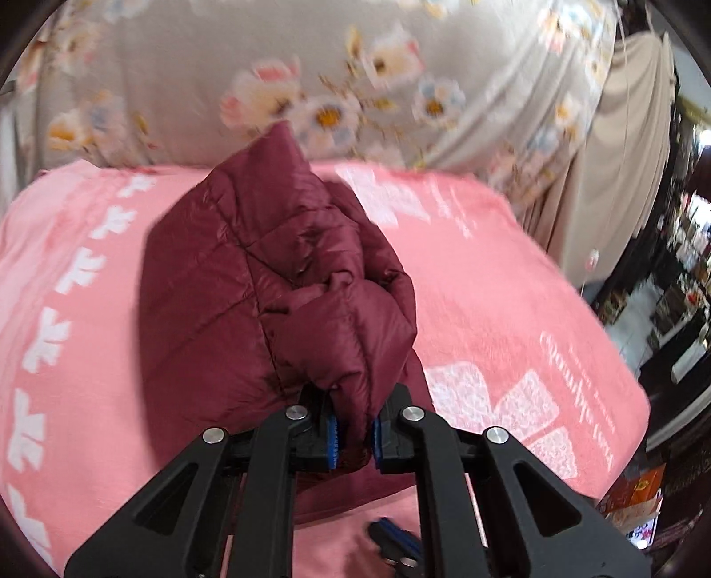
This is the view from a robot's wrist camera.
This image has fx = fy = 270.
From the camera's point of view, is the floral cover at (311, 89) more than 45 inches away? Answer yes or no. No.
Which has the larger depth value, point (240, 450) or the pink blanket at (511, 285)? The pink blanket at (511, 285).
Length of the straight line joining the floral cover at (311, 89) and point (474, 242)? (Unit: inches) Round it. 20 inches.
How far do you reckon the pink blanket at (511, 285) is from point (453, 355)? (Unit: inches) Round it. 11 inches.
